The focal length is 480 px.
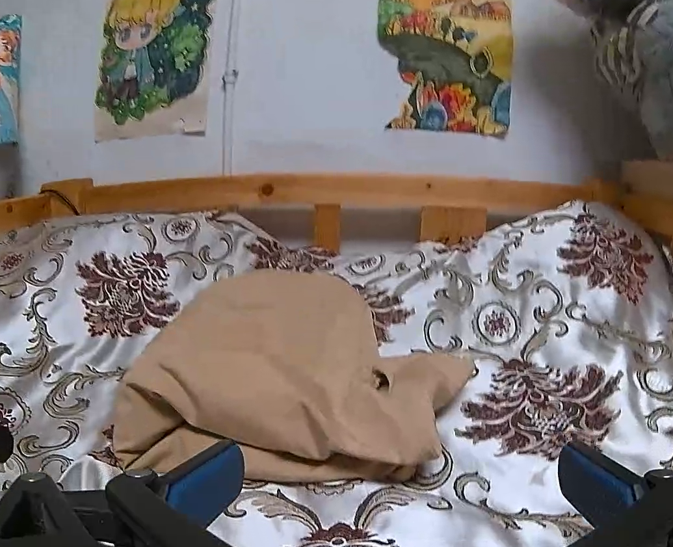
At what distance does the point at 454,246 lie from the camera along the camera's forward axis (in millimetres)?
818

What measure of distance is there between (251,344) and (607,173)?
818mm

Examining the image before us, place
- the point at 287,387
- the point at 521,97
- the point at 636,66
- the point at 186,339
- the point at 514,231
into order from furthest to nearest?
the point at 521,97, the point at 514,231, the point at 636,66, the point at 186,339, the point at 287,387

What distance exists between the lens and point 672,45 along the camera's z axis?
1.613ft

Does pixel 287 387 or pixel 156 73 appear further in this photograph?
pixel 156 73

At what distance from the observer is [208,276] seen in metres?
0.764

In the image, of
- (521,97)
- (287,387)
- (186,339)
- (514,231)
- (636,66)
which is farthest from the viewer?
(521,97)

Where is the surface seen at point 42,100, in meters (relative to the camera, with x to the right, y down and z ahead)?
(-0.693, -0.416, 0.929)

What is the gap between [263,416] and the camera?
0.346 m

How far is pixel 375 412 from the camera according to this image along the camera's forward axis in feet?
1.153

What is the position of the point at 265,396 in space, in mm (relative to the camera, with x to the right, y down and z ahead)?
(-54, 90, 351)

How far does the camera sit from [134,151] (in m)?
0.940

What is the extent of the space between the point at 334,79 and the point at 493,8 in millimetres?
350

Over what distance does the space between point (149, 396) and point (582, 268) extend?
56.1 centimetres

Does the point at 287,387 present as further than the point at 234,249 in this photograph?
No

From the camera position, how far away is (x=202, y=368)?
1.212 ft

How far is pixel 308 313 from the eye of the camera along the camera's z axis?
0.508m

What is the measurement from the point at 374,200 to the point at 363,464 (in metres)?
0.593

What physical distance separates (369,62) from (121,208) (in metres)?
0.553

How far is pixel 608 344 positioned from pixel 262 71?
2.564 ft

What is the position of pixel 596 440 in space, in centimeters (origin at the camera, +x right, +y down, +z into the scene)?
(22.4, 14.2, 35.9)

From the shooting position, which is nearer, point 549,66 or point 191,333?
point 191,333

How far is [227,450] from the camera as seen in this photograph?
4.76 inches
